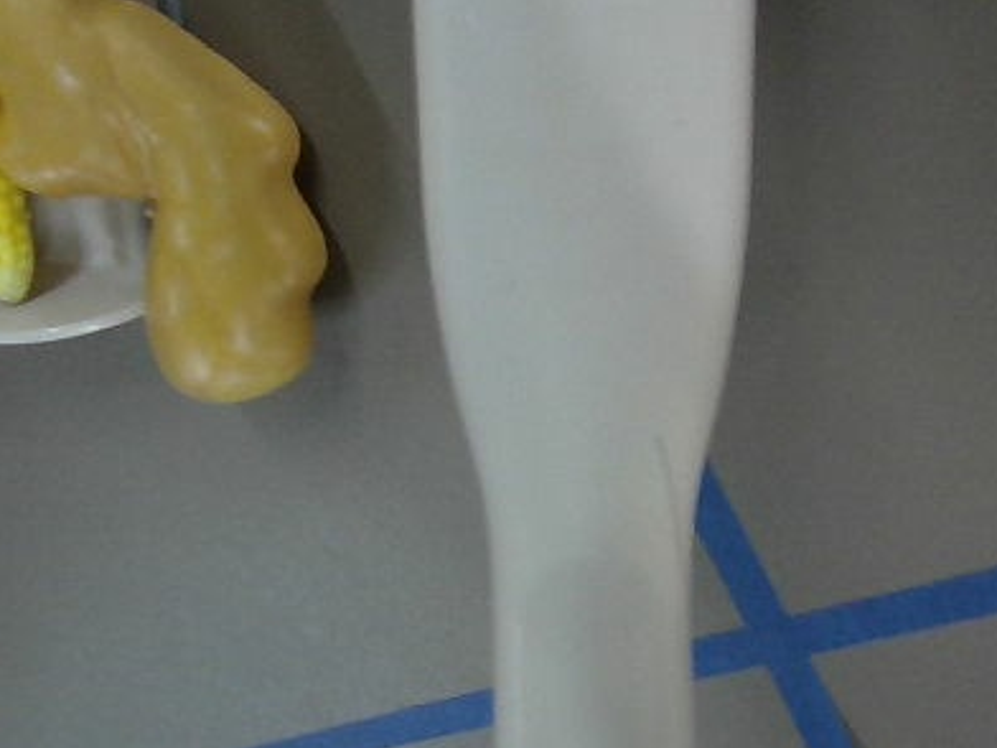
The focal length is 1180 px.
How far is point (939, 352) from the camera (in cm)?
22.1
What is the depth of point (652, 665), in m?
0.12
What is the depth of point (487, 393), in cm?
12.2
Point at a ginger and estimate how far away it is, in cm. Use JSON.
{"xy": [146, 148], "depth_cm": 23.9}
